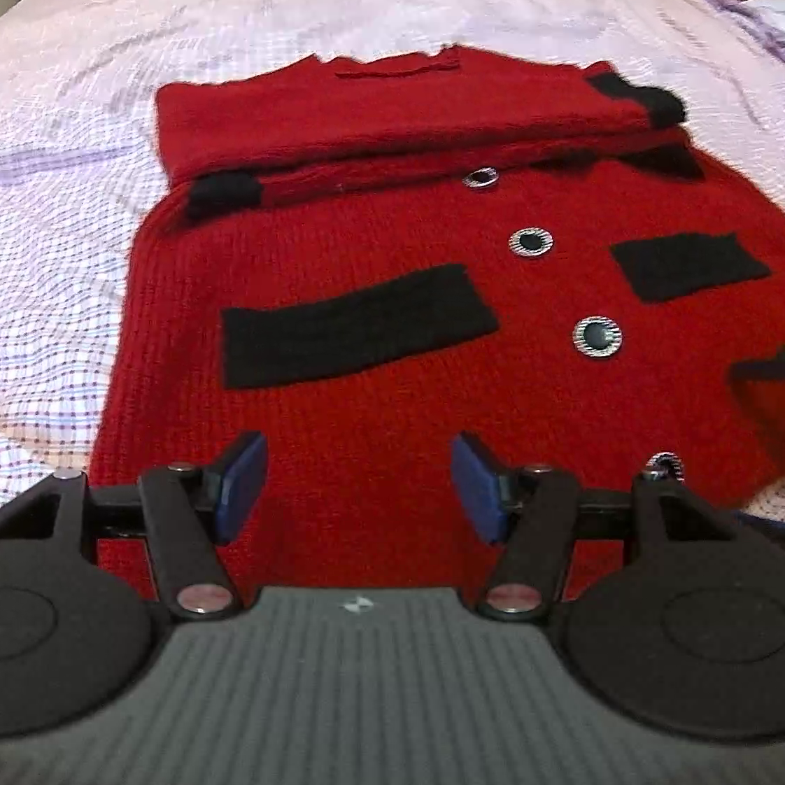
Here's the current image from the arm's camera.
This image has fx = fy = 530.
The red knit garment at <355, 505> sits 18.0 cm from the camera.
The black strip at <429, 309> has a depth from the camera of 24.0 cm.
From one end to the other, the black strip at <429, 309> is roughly 12.1 cm.
